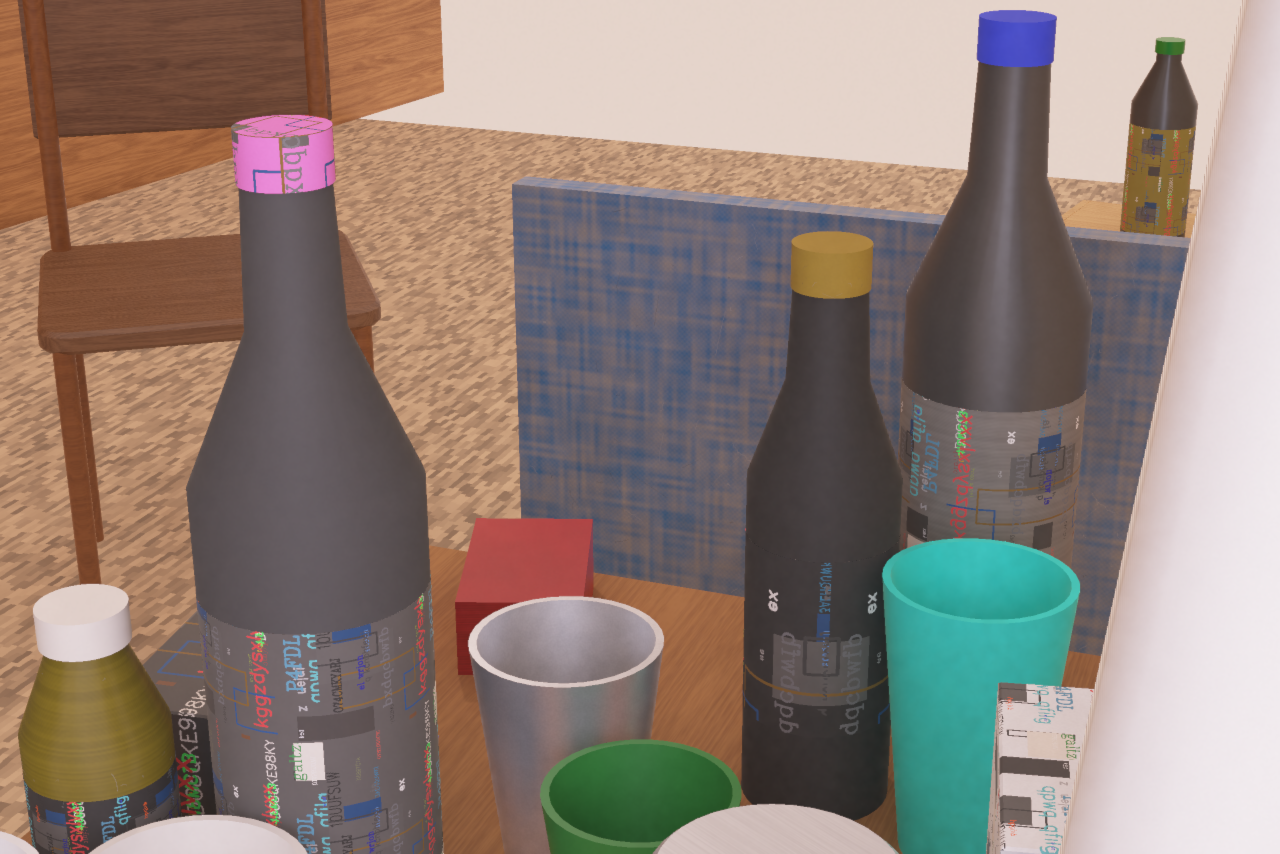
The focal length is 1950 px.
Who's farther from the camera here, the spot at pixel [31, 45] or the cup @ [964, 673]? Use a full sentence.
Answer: Checking the spot at pixel [31, 45] against the cup @ [964, 673], the farther from the camera turns out to be the spot at pixel [31, 45].
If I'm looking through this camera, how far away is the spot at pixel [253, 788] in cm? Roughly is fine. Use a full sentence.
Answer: The spot at pixel [253, 788] is at a depth of 63 cm.
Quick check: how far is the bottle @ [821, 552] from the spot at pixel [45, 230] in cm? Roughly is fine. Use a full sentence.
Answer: As the crow flies, the bottle @ [821, 552] to the spot at pixel [45, 230] is 420 cm.
